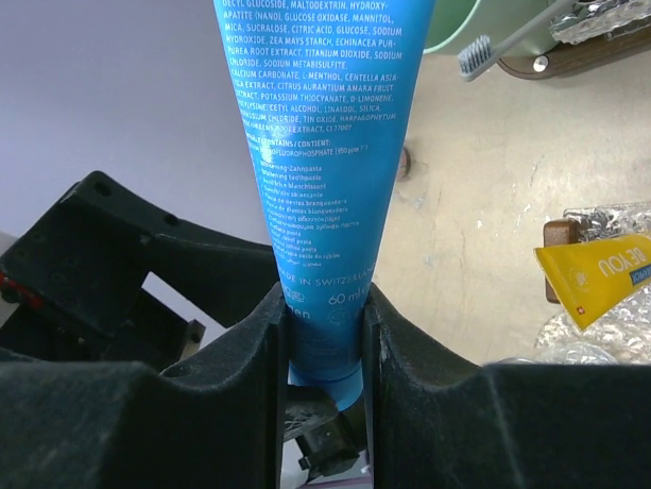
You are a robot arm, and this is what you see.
what depth is pixel column 342, row 331 at
In cm, please. 12.3 centimetres
what is distance between pixel column 82, row 45 and the blue tube at pixel column 323, row 146
In cm, please. 69.7 centimetres
Looking at this photo, what's the depth of the blue tube at pixel column 323, row 146, in cm? 8.3 centimetres
camera distance: pixel column 159, row 250 less than pixel column 331, row 469? Yes
